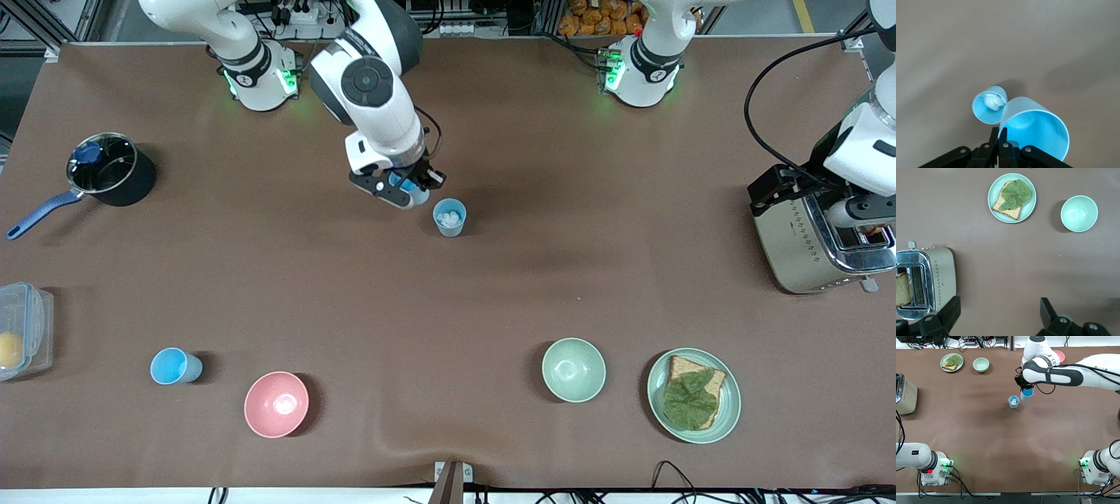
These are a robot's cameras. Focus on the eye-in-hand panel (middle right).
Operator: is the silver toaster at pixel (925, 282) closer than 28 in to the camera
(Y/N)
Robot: Y
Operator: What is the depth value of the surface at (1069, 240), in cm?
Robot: Approx. 57.1 cm
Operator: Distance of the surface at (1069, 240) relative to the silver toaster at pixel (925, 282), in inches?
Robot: Approx. 22.5 in
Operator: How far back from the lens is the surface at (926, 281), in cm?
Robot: Approx. 46.1 cm
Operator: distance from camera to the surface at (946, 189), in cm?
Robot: Approx. 59.6 cm
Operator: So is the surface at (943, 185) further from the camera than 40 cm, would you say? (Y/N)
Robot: Y
